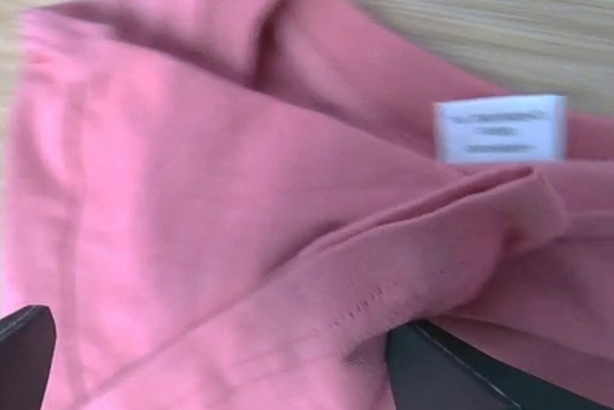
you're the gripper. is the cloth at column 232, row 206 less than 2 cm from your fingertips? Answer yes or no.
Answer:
No.
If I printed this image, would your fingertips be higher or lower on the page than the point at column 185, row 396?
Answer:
Higher.
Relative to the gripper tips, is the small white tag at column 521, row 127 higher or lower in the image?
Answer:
Higher.
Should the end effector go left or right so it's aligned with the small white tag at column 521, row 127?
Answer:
Right.
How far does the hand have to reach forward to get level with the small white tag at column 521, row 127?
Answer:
Approx. 0.025 m.
